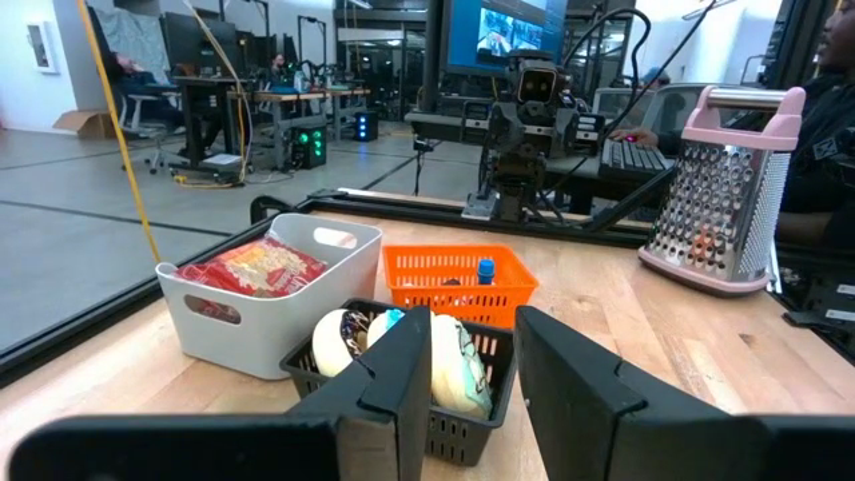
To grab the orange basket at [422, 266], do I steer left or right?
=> My answer: left.
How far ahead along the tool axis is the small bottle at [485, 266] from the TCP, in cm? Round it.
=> Still 32 cm.
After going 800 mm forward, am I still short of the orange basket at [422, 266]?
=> no
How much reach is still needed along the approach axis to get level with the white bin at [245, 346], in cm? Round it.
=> About 20 cm.
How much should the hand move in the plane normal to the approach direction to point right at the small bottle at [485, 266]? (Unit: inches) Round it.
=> In the end effector's frame, pointing the fingers straight at the small bottle at [485, 266] calls for a shift of 2 in right and 5 in down.
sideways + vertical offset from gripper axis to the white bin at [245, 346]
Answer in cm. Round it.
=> To line the gripper up with the white bin at [245, 346] in its own frame, it should move 16 cm left and 14 cm down.
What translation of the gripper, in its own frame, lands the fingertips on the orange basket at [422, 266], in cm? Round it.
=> In the end effector's own frame, reaching the orange basket at [422, 266] takes a move of 2 cm left, 15 cm down and 38 cm forward.
